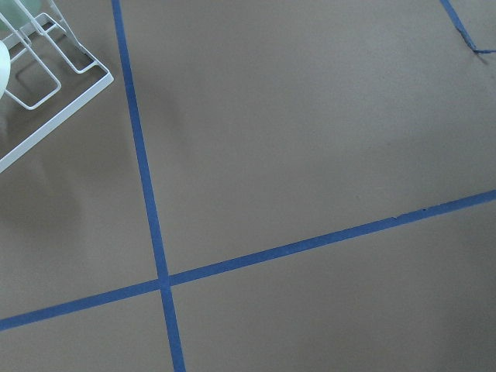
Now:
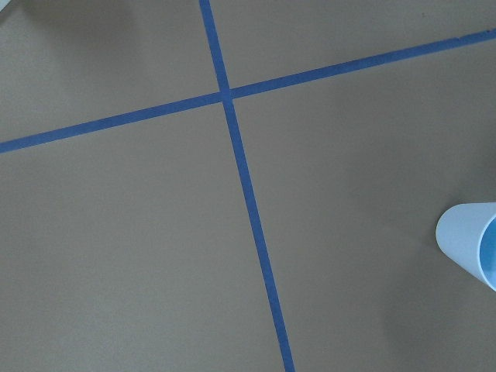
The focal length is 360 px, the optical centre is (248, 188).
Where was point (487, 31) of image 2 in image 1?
[423, 209]
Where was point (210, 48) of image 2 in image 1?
[151, 236]
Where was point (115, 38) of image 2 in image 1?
[61, 229]
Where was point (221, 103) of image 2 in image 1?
[158, 291]
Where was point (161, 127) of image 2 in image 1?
[94, 319]
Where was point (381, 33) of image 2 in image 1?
[318, 216]
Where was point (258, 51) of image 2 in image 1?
[198, 237]
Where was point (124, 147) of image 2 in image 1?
[51, 342]
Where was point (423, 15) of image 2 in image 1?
[357, 198]
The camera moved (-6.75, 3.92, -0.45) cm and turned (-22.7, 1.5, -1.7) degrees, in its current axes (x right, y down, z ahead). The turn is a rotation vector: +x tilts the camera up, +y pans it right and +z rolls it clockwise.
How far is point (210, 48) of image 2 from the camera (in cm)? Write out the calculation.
Match in image 1: (151, 236)
Lens distortion: small
Corrected for the turn = (151, 236) rotated by (22.7, -1.5, 1.7) degrees = (139, 87)
Shift in x = 139 − 210 = -71 px
Pixels from centre = 139 − 248 = -109 px
Depth = (focal length × move right − pixels from centre × move ahead) / shift = (360 × (-6.75) − (-109) × (-0.45)) / (-71) = (-2430 − 49.05) / (-71) = -2479.05 / (-71) = 34.9 cm
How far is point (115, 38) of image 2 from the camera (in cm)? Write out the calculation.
Match in image 1: (61, 229)
Lens distortion: small
Corrected for the turn = (61, 229) rotated by (22.7, -1.5, 1.7) degrees = (42, 77)
Shift in x = 42 − 115 = -73 px
Pixels from centre = 42 − 248 = -206 px
Depth = (focal length × move right − pixels from centre × move ahead) / shift = (360 × (-6.75) − (-206) × (-0.45)) / (-73) = (-2430 − 92.7) / (-73) = -2522.7 / (-73) = 34.6 cm
